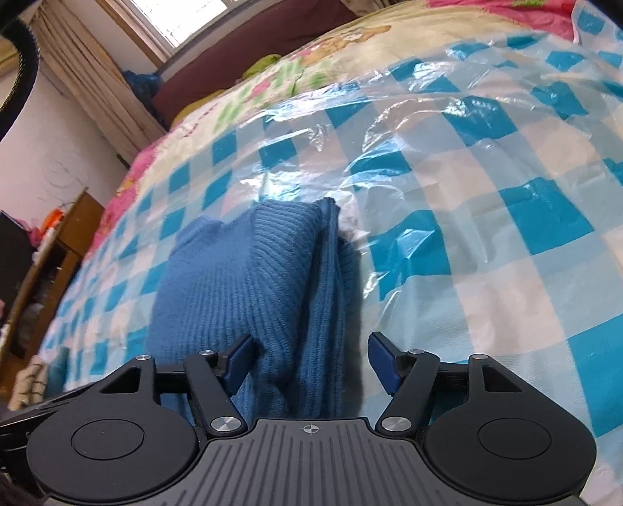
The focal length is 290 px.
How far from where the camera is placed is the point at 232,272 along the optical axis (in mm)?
183

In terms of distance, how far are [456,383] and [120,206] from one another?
1009 millimetres

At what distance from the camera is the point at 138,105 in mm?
1729

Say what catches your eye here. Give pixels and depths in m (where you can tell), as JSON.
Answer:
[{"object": "garment", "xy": [249, 272], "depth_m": 0.178}, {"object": "wooden cabinet", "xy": [42, 265]}, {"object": "window", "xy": [182, 23]}]

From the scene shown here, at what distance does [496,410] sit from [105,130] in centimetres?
269.7

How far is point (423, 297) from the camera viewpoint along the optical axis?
0.15 m

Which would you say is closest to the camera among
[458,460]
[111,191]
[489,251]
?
[458,460]

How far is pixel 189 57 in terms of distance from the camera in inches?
64.81

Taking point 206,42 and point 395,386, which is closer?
point 395,386

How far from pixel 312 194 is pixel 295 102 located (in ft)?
0.79

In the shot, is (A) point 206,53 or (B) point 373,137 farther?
(A) point 206,53

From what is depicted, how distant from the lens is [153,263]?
39.6cm

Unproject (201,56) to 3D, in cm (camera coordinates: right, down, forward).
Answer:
(-79.7, -152.6, 157.9)

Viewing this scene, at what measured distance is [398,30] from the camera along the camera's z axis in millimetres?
493

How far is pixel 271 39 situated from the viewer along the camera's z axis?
1467 mm

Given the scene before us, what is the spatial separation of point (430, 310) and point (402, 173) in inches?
5.17

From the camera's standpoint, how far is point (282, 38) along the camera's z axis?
1.46 m

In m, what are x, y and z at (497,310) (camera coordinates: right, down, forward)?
(0.100, 0.023, 0.133)
